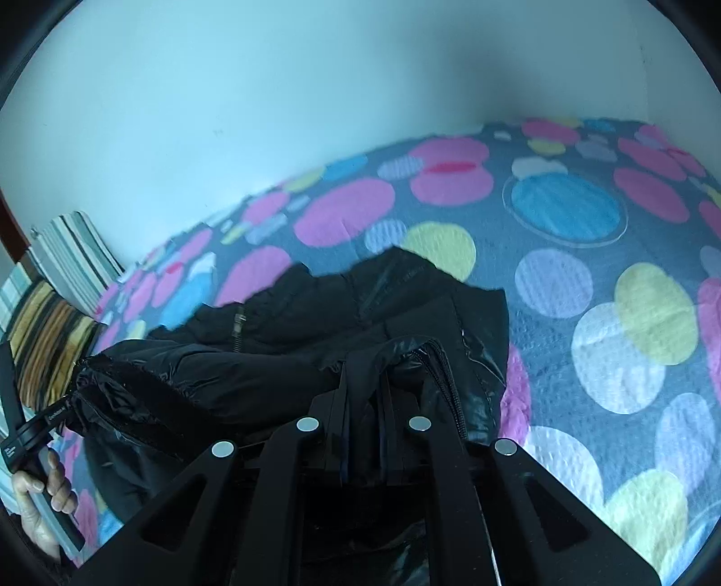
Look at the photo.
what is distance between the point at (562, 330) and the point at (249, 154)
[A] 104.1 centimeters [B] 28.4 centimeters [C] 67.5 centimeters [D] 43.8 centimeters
[C] 67.5 centimeters
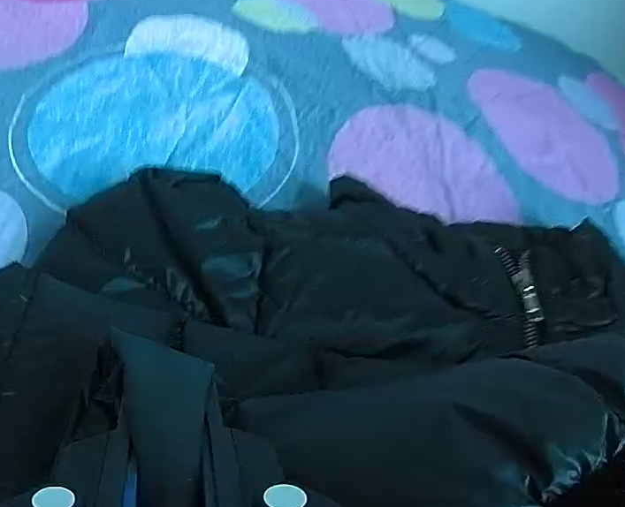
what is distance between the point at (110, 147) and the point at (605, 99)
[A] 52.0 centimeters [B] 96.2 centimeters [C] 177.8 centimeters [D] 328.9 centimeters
[A] 52.0 centimeters
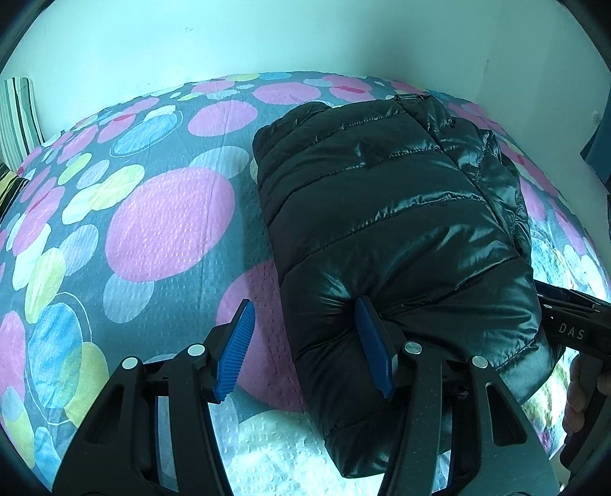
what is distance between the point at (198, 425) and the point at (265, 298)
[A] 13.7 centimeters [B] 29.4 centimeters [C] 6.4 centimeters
[A] 13.7 centimeters
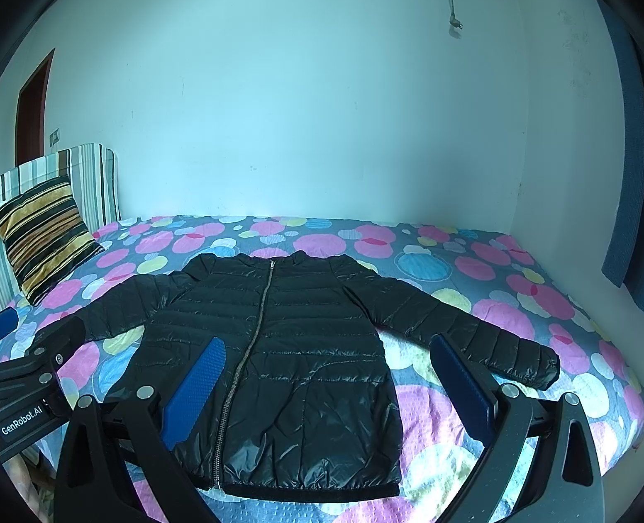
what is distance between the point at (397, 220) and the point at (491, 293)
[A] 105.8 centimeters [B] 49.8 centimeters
[B] 49.8 centimeters
